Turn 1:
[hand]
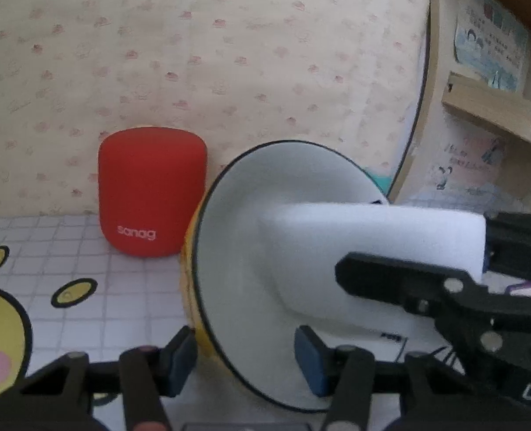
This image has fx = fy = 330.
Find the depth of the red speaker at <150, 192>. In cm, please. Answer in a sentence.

The red speaker at <150, 192> has a depth from the camera of 19.2cm.

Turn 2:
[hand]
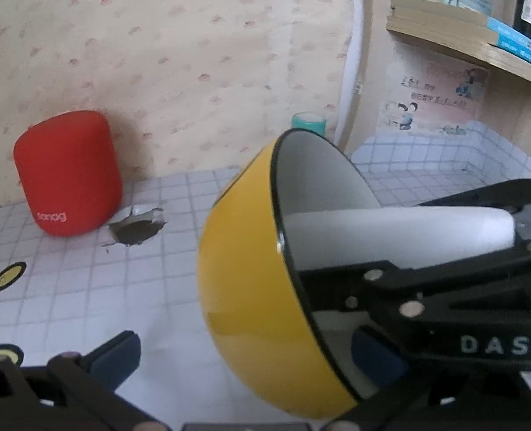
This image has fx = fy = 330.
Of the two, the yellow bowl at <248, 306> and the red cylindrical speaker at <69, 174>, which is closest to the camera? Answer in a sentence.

In the comparison between the yellow bowl at <248, 306> and the red cylindrical speaker at <69, 174>, the closer to the camera is the yellow bowl.

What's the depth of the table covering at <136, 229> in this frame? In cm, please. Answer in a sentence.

The depth of the table covering at <136, 229> is 22.2cm.

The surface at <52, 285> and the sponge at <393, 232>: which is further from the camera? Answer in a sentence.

Of the surface at <52, 285> and the sponge at <393, 232>, the more remote from the camera is the surface at <52, 285>.

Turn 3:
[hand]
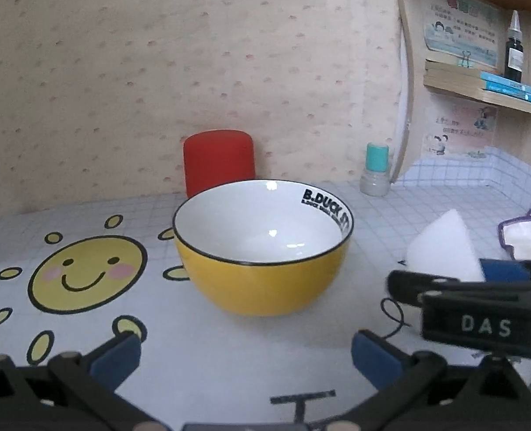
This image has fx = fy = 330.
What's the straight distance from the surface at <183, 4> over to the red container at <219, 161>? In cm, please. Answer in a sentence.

In the real scene, the surface at <183, 4> and the red container at <219, 161> are separated by 18.7cm, point to point.

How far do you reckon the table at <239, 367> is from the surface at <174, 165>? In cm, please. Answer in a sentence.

Measured in 3D, the distance from the table at <239, 367> to the surface at <174, 165> is 27.8cm.

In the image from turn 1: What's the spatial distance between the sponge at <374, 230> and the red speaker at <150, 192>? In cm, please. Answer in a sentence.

As the crow flies, the sponge at <374, 230> to the red speaker at <150, 192> is 13.0cm.

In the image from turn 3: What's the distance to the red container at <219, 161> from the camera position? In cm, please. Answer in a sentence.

Along the camera's viewing axis, the red container at <219, 161> is 31.8cm out.

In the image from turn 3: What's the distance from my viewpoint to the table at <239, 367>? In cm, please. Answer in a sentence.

The table at <239, 367> appears at a camera distance of 17.2cm.

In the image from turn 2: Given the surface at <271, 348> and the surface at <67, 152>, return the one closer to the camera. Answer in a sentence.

Between the surface at <67, 152> and the surface at <271, 348>, the nearer to the camera turns out to be the surface at <271, 348>.

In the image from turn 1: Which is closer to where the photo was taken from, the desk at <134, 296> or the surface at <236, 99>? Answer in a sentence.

Looking at the desk at <134, 296> and the surface at <236, 99>, the camera sits closer to the desk at <134, 296>.

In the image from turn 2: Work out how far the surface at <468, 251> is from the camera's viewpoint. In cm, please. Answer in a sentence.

Measured from the camera, the surface at <468, 251> is 10.5cm away.

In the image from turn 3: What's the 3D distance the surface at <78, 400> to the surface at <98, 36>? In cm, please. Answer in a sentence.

A string stretched from the surface at <78, 400> to the surface at <98, 36> would measure 37.1cm.

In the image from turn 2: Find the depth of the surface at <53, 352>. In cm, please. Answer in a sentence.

The surface at <53, 352> appears at a camera distance of 13.7cm.

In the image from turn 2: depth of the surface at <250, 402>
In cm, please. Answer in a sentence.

The distance from the camera to the surface at <250, 402> comes out to 13.0cm.

